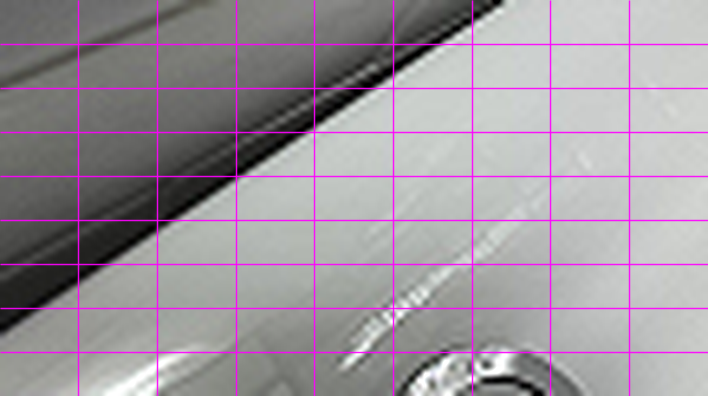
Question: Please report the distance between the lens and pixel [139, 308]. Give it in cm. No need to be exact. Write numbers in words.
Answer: twelve centimetres

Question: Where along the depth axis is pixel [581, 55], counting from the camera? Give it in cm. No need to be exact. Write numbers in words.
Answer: eighteen centimetres

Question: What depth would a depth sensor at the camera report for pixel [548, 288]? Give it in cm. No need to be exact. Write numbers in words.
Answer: fifteen centimetres

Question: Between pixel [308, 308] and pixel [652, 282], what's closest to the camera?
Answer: pixel [308, 308]

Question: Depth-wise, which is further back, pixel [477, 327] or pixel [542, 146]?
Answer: pixel [542, 146]

